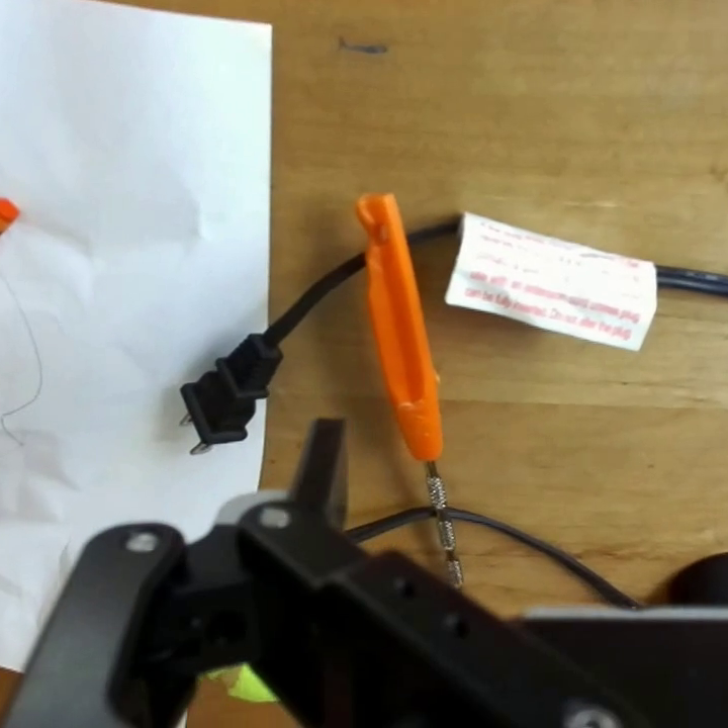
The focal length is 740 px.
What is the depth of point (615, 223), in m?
0.25
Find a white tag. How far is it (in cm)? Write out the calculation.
Pixel: (574, 289)
Edge pixels: (457, 258), (654, 310)
Size in pixels = √((654 − 457)² + (310 − 258)²) = 204 px
True size ≈ 6.5 cm
Distance from the camera = focal length × true size ÷ size in pixels = 740 × 6.5 ÷ 204 = 23.6 cm
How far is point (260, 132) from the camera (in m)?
0.22
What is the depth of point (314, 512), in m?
0.12
